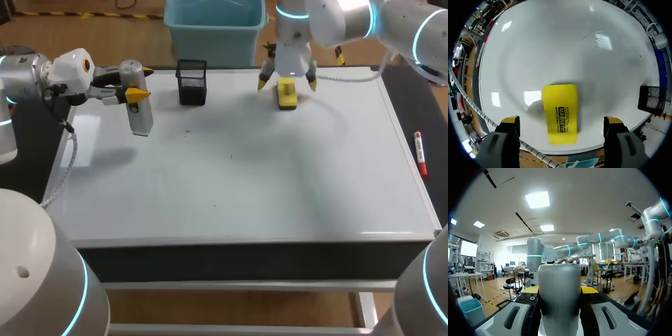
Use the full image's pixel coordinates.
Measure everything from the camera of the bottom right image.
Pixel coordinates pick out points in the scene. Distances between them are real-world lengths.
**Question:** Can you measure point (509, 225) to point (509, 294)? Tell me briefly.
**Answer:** Somewhere around 9.0 ft.

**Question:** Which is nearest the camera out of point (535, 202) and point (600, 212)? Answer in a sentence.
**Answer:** I'd say point (535, 202).

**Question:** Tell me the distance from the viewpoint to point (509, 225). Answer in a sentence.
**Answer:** I'd estimate 8.1 ft.

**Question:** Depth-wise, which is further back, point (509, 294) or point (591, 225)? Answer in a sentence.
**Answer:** Point (591, 225) is farther.

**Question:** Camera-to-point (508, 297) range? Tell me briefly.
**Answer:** About 4.8 ft from the camera.

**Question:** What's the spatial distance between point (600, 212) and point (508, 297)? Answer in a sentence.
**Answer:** My estimate is 13.4 ft.

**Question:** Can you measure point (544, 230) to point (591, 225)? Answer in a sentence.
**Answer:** It comes to 7.6 ft.

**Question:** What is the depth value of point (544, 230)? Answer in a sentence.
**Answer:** That's 11.7 ft.

